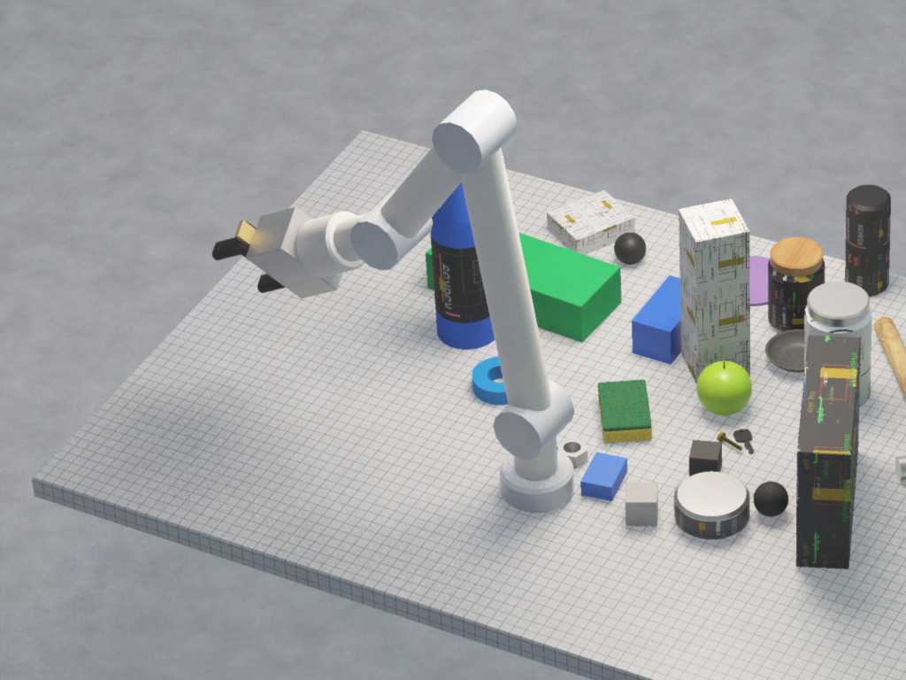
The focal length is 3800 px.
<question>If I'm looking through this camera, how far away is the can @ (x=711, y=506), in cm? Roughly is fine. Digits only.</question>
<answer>424</answer>
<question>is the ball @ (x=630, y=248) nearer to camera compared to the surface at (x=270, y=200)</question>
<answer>yes</answer>
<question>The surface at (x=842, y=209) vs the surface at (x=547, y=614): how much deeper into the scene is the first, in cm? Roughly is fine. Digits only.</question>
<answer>199</answer>
